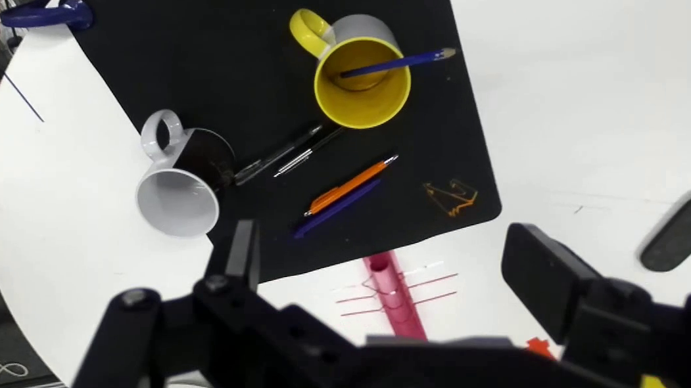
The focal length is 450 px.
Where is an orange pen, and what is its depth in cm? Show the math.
Position in the image: (331, 196)
Opposite edges: (303, 214), (394, 155)
Apparent size = sqrt((394 - 303)^2 + (214 - 155)^2) = 108 px
Real size ≈ 13.6 cm
Distance from the camera = focal length * real size / apparent size = 450 * 13.6 / 108 = 56.7 cm
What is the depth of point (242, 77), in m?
0.49
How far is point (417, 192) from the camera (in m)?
0.55
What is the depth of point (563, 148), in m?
0.50
